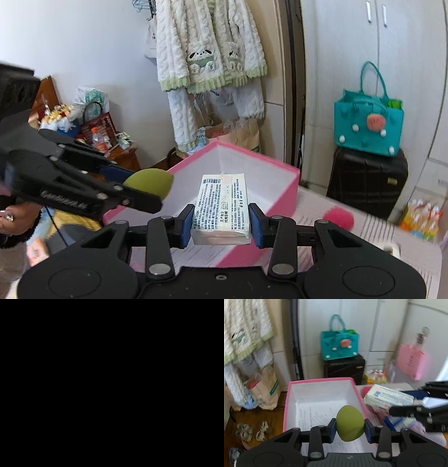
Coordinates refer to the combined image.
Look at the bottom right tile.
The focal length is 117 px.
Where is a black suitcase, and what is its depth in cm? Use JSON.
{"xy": [345, 367], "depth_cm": 94.0}
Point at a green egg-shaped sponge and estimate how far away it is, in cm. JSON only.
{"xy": [350, 423], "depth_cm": 13.6}
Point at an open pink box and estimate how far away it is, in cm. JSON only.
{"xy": [320, 381], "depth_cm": 36.0}
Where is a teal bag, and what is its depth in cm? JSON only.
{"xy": [340, 344], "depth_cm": 82.2}
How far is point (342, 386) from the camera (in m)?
0.396
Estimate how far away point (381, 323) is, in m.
0.966
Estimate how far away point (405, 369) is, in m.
1.052
